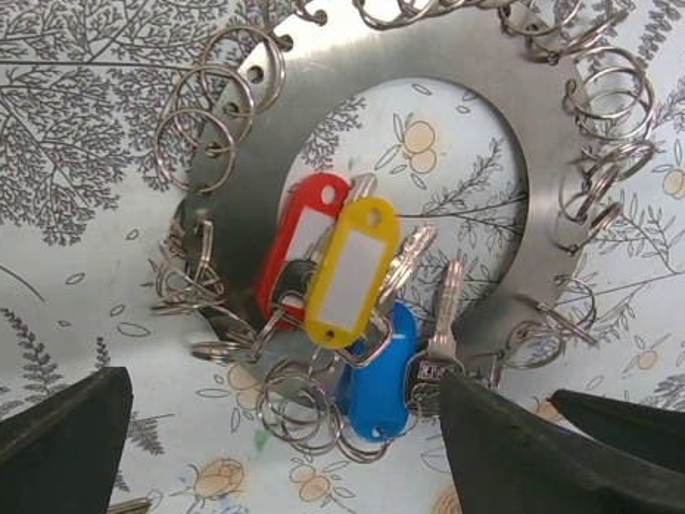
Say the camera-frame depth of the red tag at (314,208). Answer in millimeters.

173 millimeters

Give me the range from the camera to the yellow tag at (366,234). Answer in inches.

7.0 inches

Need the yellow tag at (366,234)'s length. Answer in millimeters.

48 millimeters

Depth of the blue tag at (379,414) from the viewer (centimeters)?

19.5 centimeters

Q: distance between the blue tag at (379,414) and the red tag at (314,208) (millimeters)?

73 millimeters

